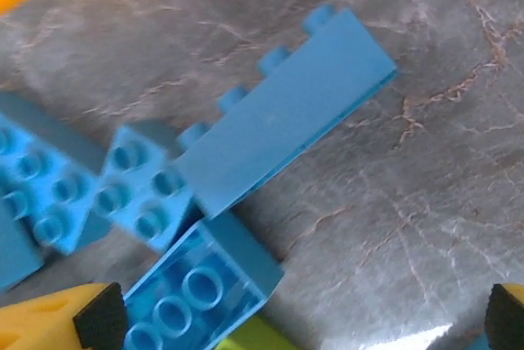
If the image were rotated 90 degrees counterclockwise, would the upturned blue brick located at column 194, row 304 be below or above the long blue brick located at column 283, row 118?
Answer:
below
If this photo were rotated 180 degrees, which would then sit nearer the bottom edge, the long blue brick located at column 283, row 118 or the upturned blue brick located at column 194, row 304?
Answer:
the long blue brick
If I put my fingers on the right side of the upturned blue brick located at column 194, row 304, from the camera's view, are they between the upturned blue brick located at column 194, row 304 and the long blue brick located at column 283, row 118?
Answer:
yes
